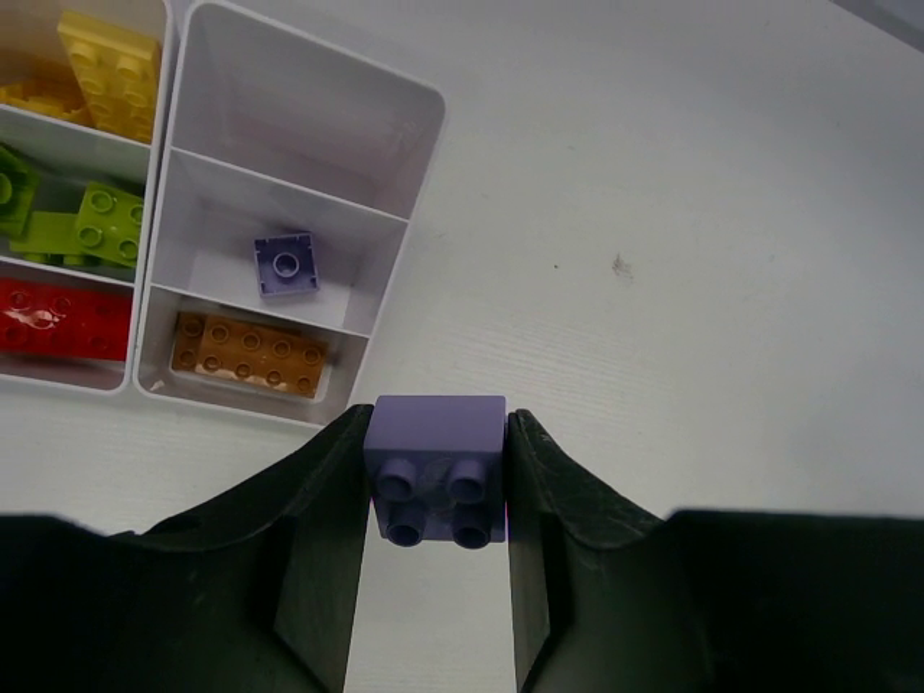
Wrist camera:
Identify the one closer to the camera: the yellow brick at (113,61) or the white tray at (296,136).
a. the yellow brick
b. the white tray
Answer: a
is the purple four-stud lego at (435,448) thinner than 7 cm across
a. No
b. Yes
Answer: b
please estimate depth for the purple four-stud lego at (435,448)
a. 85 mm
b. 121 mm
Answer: b
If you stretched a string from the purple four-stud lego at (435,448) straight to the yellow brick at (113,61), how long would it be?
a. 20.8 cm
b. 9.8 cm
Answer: a
